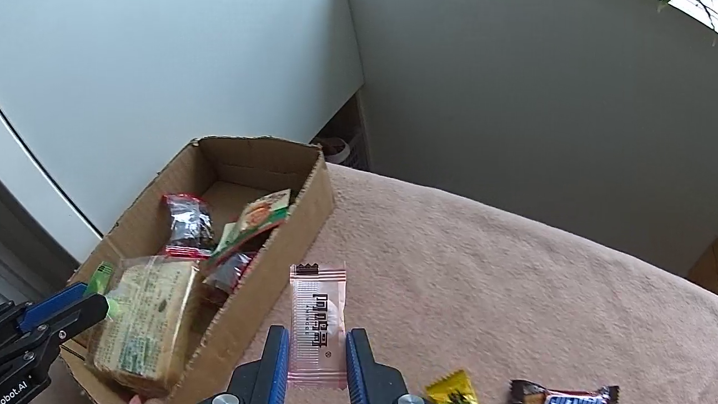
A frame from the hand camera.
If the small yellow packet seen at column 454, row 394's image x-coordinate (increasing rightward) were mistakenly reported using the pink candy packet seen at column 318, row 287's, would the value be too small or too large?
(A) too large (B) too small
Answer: B
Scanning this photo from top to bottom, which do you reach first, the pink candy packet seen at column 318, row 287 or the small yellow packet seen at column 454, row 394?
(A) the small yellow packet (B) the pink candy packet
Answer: B
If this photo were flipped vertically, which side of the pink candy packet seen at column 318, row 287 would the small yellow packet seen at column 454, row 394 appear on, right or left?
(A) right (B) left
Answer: A
